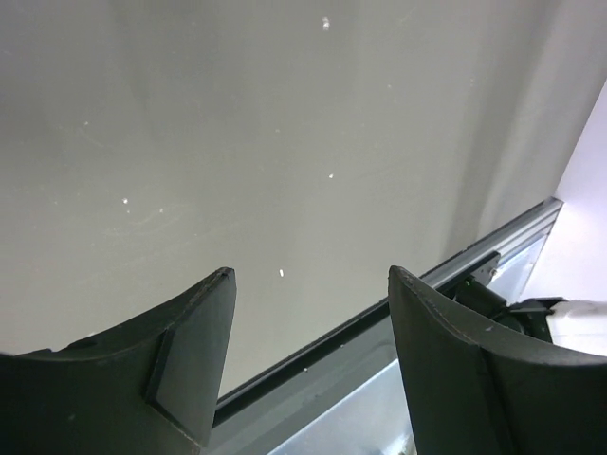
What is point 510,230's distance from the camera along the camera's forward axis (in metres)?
0.595

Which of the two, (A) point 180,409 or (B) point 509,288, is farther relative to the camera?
(B) point 509,288

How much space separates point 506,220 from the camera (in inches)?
22.35

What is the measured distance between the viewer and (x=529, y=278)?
0.802 metres

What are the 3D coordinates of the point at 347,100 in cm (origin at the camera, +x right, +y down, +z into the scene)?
(2.8, -9.1, 26.3)

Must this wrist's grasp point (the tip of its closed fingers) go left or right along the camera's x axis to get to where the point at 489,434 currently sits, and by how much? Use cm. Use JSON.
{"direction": "right", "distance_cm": 3.2}

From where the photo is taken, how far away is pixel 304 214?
0.293 metres

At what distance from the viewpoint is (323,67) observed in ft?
0.780

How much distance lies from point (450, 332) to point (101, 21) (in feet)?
0.599

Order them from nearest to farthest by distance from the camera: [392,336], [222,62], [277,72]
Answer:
[222,62] → [277,72] → [392,336]

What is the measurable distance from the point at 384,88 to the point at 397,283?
0.194 metres

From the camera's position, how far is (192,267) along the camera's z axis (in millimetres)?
253

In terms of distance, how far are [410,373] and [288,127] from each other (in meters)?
0.176

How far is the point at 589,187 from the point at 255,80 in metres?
0.676

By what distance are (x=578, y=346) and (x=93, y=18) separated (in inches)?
21.30

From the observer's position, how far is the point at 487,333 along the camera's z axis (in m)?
0.081

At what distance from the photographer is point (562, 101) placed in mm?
483

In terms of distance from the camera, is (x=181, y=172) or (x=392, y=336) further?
(x=392, y=336)

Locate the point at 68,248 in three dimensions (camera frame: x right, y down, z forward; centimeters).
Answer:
(-12.9, 1.1, 19.7)

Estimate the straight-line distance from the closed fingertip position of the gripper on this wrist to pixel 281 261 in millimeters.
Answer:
157

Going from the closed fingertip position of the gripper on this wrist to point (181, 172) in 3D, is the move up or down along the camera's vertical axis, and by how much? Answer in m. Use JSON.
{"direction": "up", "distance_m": 0.052}

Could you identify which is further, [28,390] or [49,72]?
[49,72]

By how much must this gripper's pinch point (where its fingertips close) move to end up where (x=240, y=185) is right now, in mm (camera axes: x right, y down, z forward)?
(-46, -47, 95)

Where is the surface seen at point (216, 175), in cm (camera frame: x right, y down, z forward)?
(-5.7, -3.2, 23.0)

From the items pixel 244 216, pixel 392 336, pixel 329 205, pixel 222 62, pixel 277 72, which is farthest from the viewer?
pixel 392 336

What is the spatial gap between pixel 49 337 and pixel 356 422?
1.647ft

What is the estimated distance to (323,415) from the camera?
49.9cm
